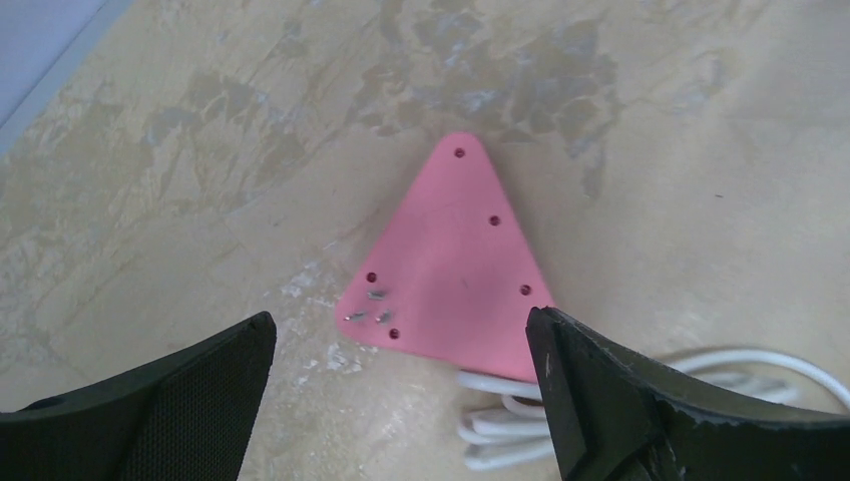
### Should the TCP slide left or right to align with the block near (451, 261)?
[A] right [B] left
[A] right

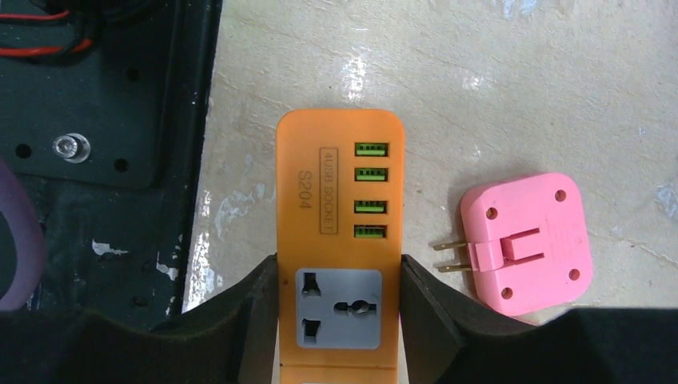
### Should the TCP slide left or right to align with the black base plate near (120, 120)?
[A] right [B] left
[B] left

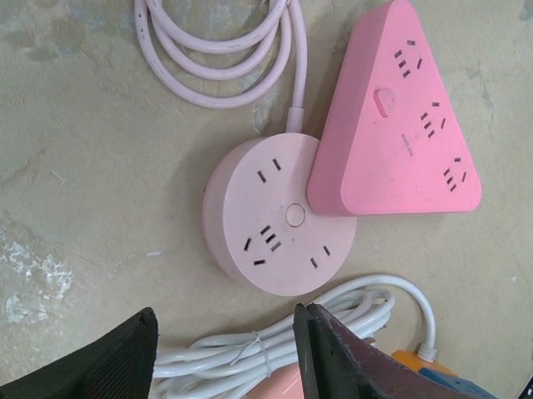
### Should the TCP slide left or right to align with the round socket near (279, 219)?
[A] right [B] left
[A] right

